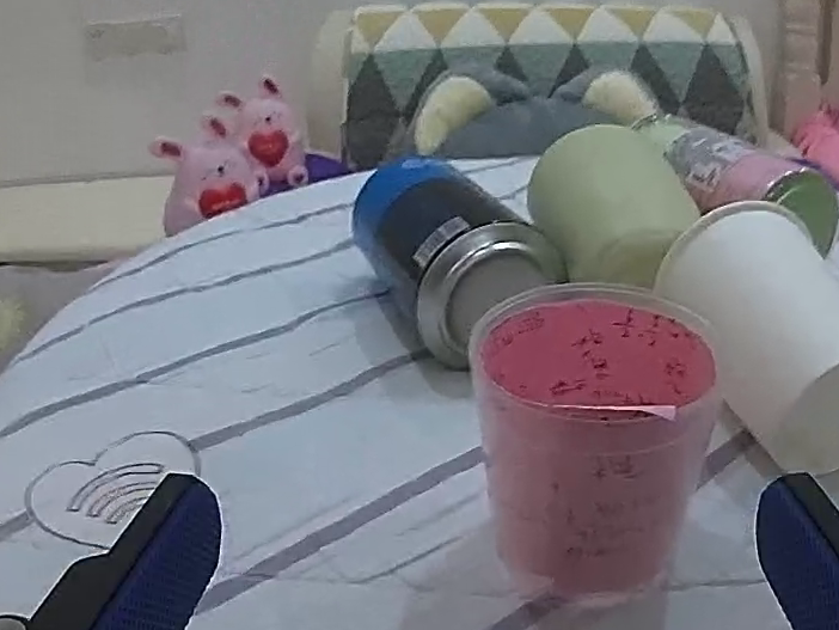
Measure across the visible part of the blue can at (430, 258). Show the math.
Actual size ≈ 5.8 cm
Opposite edges: (391, 294), (497, 199)
Size in pixels = sqrt((497 - 391)^2 + (294 - 199)^2) = 142 px
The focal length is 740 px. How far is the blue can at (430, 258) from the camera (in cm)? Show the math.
Depth = focal length * actual size / size in pixels = 740 * 5.8 / 142 = 30.2 cm
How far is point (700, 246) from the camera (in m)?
0.263
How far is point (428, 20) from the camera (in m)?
1.180
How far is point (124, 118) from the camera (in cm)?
139.7
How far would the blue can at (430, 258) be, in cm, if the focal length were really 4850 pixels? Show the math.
Depth = focal length * actual size / size in pixels = 4850 * 5.8 / 142 = 198.1 cm
